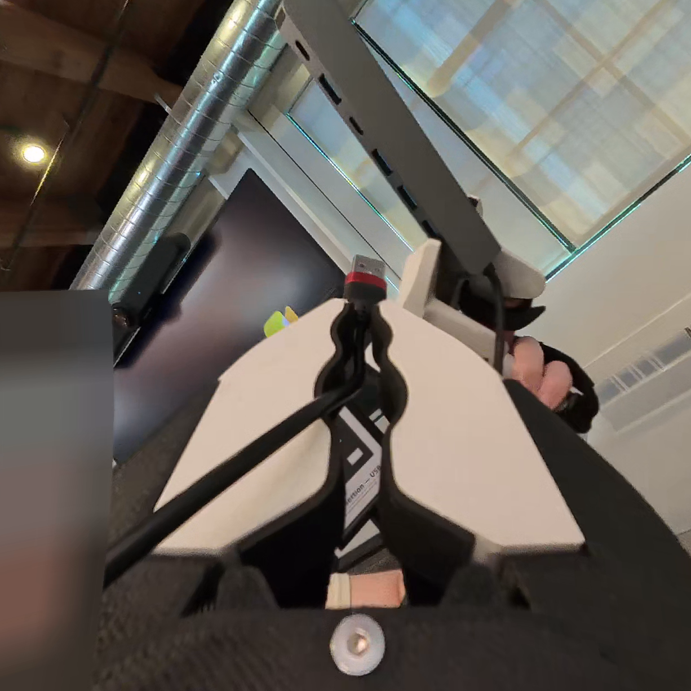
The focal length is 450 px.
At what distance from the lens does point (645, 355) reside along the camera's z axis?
19.77 inches

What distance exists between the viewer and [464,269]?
0.201 meters

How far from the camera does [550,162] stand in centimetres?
253.8

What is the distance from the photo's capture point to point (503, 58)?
8.239ft

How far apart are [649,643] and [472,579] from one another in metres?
0.021

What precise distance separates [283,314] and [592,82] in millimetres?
2157

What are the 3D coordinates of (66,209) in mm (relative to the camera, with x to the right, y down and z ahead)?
(-1950, -964, 3266)

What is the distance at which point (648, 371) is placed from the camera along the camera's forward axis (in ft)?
1.648

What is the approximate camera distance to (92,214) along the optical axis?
3.397 m

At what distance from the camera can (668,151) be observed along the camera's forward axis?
2294 millimetres

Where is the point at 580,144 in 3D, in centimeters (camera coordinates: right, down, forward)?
(133.4, -114.0, 245.5)

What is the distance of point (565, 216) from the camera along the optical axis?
8.436 ft

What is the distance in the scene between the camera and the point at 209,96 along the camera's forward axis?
8.167 ft

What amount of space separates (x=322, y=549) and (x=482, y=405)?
0.039m

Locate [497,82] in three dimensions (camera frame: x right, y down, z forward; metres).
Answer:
(0.897, -1.544, 2.552)

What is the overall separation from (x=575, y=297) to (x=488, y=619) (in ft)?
9.534
